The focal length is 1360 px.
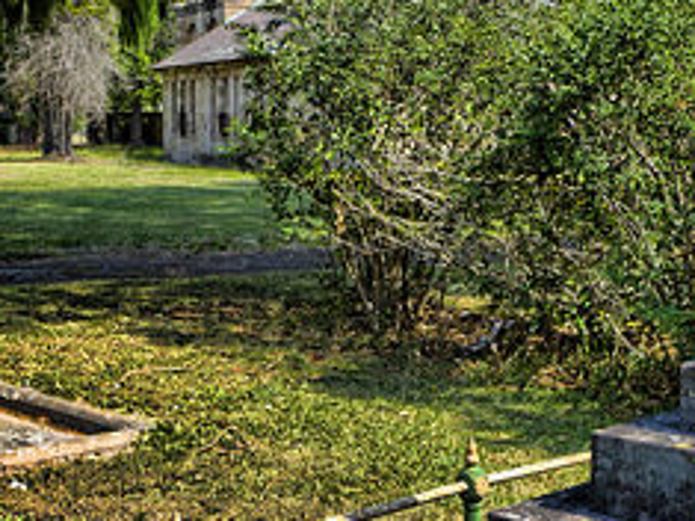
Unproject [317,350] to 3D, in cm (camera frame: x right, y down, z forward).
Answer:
(-28, 85, 1282)

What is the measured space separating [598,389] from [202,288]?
315 inches

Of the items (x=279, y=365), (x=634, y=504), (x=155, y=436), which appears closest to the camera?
(x=634, y=504)

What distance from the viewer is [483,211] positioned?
37.9 feet

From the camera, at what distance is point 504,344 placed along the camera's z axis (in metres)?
12.4

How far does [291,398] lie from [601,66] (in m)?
3.46

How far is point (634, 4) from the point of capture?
10.1m

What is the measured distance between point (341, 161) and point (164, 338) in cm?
276

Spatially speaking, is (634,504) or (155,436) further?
(155,436)

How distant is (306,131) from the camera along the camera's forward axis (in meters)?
12.8

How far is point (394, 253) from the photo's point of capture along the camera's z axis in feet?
43.4

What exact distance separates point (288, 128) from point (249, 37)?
116 cm

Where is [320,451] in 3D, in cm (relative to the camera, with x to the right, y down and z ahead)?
(-17, 125, 883)

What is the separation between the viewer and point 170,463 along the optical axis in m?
8.58

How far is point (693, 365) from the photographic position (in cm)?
488

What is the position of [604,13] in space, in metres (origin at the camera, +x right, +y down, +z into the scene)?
(1.94, -1.86, 10.35)

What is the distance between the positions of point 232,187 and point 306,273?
21.8 m

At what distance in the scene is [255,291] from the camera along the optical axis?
17278 mm

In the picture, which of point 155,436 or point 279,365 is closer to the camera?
point 155,436

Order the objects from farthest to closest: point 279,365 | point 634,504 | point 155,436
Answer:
point 279,365 → point 155,436 → point 634,504

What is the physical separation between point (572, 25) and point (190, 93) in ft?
164

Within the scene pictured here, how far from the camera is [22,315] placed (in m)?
15.2
